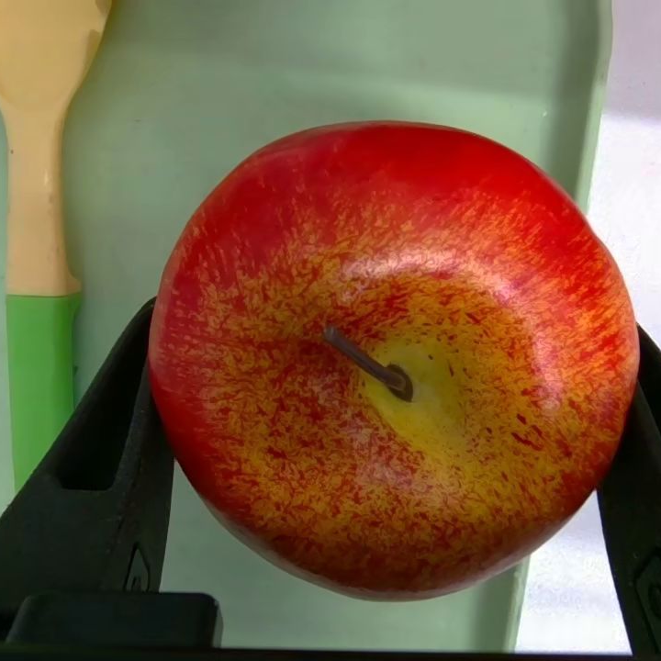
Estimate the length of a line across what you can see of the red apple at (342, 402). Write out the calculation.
Actual size: about 7.0 cm
Edges: (223, 522), (558, 187)
Size in the image = sqrt((558 - 223)^2 + (522 - 187)^2) = 474 px
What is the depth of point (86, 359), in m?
0.15
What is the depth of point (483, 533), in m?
0.08
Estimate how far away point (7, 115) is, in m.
0.14
